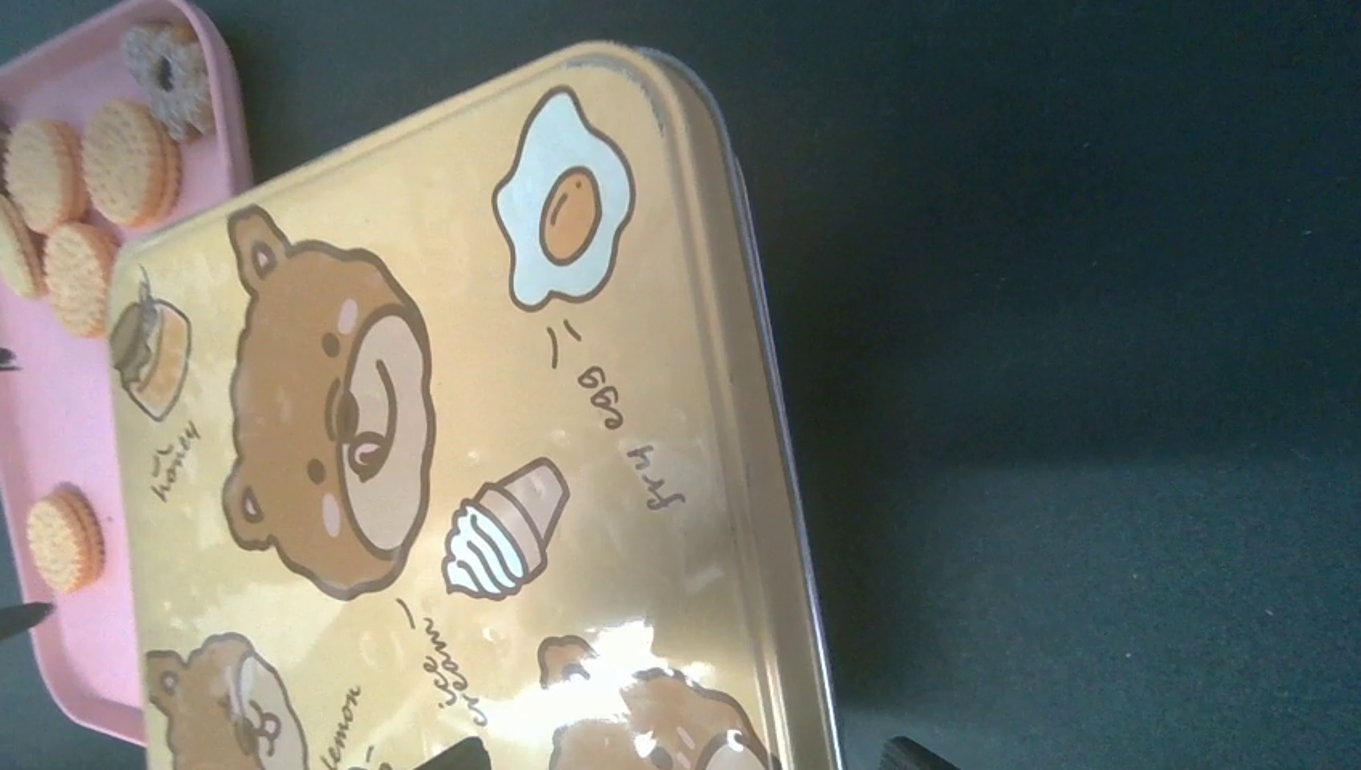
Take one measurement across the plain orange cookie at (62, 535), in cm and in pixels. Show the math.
Real size ≈ 4.6 cm
Opposite edges: (47, 496), (83, 587)
Apparent size = sqrt((83 - 47)^2 + (587 - 496)^2) = 98 px
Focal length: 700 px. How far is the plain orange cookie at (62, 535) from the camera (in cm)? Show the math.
Depth = focal length * real size / apparent size = 700 * 4.6 / 98 = 32.9 cm
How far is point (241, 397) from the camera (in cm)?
16.4
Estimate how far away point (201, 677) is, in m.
0.180
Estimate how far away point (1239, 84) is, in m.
0.128
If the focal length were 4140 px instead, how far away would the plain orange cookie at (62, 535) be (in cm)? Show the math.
Depth = focal length * real size / apparent size = 4140 * 4.6 / 98 = 194.3 cm
